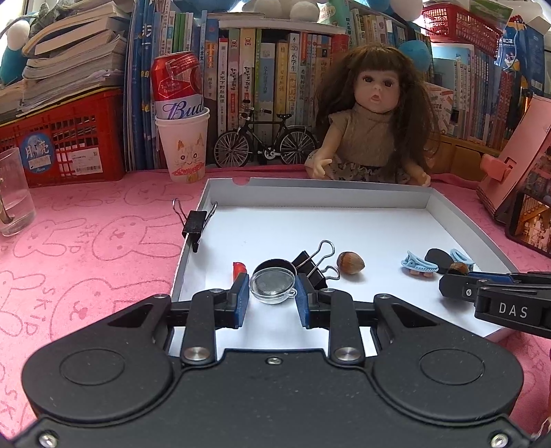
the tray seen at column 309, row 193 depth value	296 mm.
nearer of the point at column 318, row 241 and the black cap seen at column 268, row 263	The black cap seen at column 268, row 263.
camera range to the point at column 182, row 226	258 mm.
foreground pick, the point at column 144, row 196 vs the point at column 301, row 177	The point at column 144, row 196.
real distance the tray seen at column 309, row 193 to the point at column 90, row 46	389 mm.
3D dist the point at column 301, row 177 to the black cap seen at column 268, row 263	208 mm.
